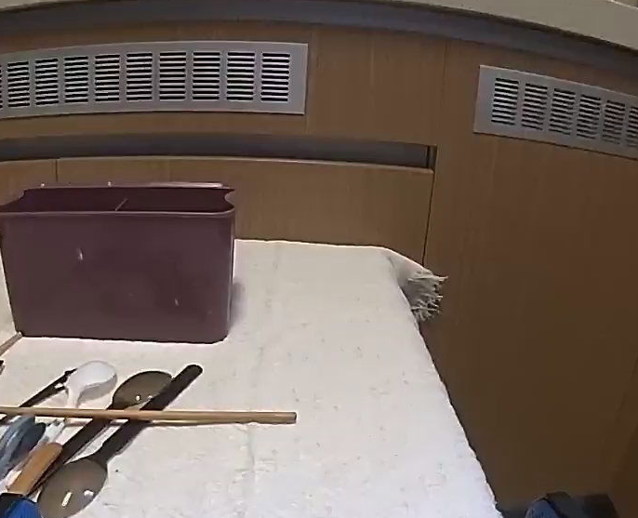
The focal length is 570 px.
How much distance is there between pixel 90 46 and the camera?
0.581 m

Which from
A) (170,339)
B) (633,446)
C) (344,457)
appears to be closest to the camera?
(344,457)

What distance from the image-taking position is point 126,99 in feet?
1.987

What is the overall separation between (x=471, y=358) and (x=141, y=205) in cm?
48.1

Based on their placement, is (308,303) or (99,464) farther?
(308,303)

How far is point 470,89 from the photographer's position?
0.621 metres

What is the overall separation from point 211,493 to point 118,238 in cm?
20.0

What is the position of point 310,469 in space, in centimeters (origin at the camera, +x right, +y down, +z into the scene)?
(-0.4, 11.8, 30.8)

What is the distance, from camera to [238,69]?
1.975ft

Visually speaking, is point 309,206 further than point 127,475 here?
Yes

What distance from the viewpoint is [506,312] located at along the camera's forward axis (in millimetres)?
718

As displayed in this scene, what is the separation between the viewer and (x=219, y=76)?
60.4cm

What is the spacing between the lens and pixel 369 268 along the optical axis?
1.991 ft

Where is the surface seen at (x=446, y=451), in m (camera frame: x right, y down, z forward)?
(0.080, 0.116, 0.330)

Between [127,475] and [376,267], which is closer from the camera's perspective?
[127,475]

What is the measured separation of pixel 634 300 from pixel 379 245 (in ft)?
1.255

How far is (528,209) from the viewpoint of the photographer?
2.202ft

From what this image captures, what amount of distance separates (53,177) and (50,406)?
38.0 cm

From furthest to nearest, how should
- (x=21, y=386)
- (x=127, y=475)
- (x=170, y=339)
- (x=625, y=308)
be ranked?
(x=625, y=308)
(x=170, y=339)
(x=21, y=386)
(x=127, y=475)

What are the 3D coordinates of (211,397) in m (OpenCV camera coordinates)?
(-0.071, 0.091, 0.366)

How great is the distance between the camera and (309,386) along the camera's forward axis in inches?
15.28

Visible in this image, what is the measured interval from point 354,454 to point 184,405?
116mm

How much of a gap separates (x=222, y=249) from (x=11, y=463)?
0.209 meters
